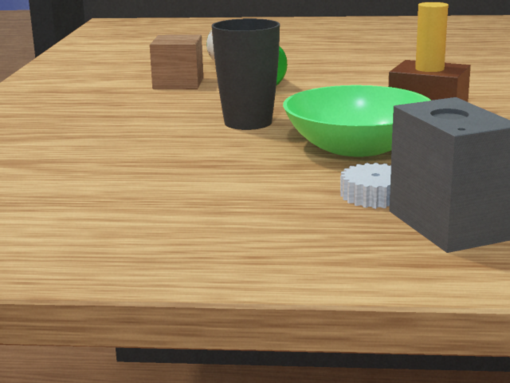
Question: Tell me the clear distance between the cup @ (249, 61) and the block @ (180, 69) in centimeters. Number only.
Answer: 11

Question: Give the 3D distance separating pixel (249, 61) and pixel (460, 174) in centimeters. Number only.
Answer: 28

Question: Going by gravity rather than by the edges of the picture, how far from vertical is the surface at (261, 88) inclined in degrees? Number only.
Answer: 6

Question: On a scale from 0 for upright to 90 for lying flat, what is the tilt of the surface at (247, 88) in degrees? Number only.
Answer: 6

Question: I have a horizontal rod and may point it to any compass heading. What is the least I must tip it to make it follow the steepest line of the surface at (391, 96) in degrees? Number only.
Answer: 64

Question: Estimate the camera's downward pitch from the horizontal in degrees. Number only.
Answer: 21

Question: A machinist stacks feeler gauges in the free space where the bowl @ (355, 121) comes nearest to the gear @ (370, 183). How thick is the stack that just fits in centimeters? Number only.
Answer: 3

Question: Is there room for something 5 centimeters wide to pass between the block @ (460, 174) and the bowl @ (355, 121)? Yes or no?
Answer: Yes.

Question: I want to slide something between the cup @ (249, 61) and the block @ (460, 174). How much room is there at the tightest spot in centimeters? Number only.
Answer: 21

